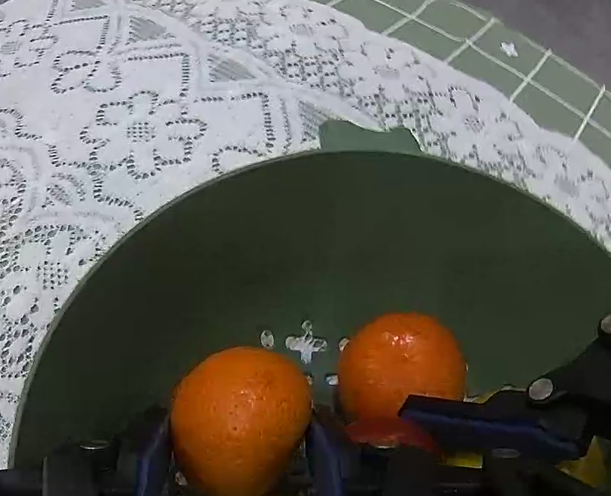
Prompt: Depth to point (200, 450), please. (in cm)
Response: 12.9 cm

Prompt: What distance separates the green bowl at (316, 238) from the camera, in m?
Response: 0.191 m

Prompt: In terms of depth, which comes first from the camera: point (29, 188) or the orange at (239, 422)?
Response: the orange at (239, 422)

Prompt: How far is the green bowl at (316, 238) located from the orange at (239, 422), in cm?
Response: 7.9 cm

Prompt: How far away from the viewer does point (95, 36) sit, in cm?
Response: 33.5 cm

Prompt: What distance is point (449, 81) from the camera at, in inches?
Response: 13.4 in

